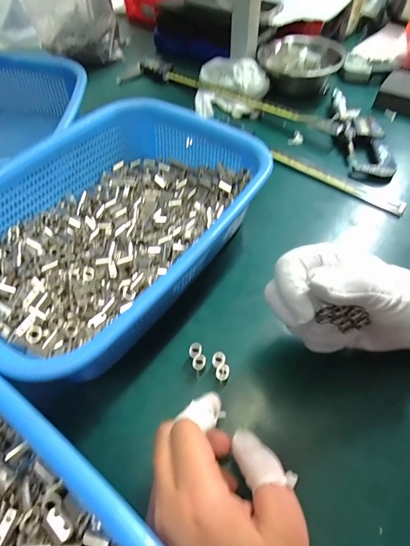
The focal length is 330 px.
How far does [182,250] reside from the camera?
0.931 ft

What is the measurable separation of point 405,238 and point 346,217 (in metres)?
0.06

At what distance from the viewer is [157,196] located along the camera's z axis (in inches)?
14.61

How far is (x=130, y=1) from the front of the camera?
29.69 inches

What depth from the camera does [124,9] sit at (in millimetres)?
784

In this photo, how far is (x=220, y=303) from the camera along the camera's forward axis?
296 millimetres

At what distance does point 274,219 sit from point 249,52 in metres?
0.32

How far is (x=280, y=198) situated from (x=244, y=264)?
0.389ft

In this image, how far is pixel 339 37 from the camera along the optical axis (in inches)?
27.66

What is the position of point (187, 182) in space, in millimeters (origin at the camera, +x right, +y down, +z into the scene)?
(-20, -102, 371)

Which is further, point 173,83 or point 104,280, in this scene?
point 173,83

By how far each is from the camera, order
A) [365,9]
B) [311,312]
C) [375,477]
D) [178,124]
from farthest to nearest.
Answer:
[365,9], [178,124], [375,477], [311,312]

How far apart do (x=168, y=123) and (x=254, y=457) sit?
0.33 meters

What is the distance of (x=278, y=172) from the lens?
0.41 meters

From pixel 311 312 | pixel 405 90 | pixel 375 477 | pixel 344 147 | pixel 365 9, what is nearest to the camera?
pixel 311 312

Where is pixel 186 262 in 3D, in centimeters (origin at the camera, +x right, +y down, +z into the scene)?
(-1.5, -0.9, 25.7)

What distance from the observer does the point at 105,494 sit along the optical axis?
153 millimetres

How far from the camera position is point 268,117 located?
0.48 m

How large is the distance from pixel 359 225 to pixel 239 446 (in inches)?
10.46

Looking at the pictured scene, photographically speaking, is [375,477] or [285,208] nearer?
[375,477]

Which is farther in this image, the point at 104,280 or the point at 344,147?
the point at 344,147

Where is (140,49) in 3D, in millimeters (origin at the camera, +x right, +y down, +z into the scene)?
(-135, -469, 687)
